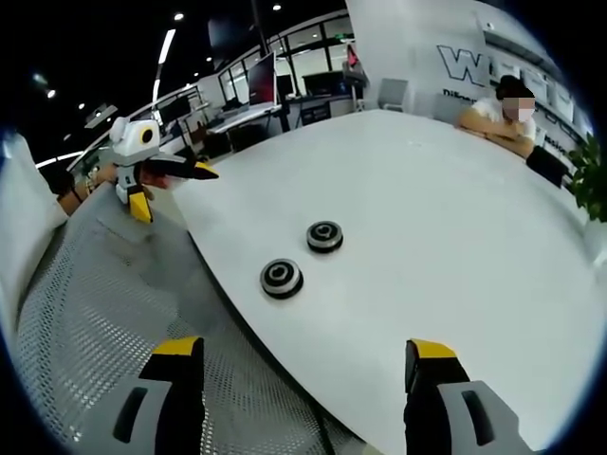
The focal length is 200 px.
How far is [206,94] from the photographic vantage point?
3.436 metres

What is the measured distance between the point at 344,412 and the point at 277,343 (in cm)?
8.8

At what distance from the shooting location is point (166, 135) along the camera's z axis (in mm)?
2675

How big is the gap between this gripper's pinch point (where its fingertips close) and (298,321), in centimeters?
5.9

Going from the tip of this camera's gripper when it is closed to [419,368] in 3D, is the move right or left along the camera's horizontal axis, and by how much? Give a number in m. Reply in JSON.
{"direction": "right", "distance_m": 0.046}

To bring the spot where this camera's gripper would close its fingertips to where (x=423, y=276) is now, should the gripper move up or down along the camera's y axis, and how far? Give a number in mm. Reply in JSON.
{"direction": "up", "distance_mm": 24}

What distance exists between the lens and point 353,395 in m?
0.124

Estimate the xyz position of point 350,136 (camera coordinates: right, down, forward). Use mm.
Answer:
(142, -338, 565)

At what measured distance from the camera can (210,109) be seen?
350.7 cm

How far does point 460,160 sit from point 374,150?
0.252m

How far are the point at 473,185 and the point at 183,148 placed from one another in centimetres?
395.9

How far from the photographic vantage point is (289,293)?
0.197 m

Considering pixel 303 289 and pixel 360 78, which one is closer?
pixel 303 289

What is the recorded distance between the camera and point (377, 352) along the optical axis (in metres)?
0.148

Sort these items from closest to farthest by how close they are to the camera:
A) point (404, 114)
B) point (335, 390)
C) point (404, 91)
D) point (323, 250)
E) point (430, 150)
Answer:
point (335, 390)
point (323, 250)
point (430, 150)
point (404, 114)
point (404, 91)

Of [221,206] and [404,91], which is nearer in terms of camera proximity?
[221,206]

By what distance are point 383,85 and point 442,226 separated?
2358 mm

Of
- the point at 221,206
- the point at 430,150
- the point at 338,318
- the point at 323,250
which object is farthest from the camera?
the point at 430,150

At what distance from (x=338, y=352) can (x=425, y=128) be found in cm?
88.1

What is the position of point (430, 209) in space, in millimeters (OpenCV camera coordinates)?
(193, -50, 267)

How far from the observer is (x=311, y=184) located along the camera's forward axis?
361mm

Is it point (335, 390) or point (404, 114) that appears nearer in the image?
point (335, 390)

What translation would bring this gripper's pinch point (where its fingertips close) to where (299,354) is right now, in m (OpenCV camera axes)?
(-0.010, 0.037, 0.033)

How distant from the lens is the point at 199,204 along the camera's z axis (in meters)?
0.387

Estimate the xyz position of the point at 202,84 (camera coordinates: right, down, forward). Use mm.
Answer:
(-2476, -3779, 3224)

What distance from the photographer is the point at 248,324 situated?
185mm

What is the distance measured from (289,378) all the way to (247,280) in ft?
0.398
